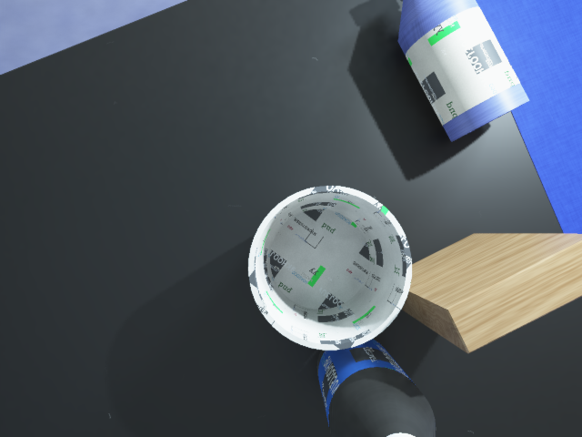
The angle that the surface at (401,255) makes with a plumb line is 3 deg.
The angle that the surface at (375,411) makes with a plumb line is 27 deg.
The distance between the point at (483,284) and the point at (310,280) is 16 cm.
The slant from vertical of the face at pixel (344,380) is 0 deg.
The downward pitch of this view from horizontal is 88 deg.
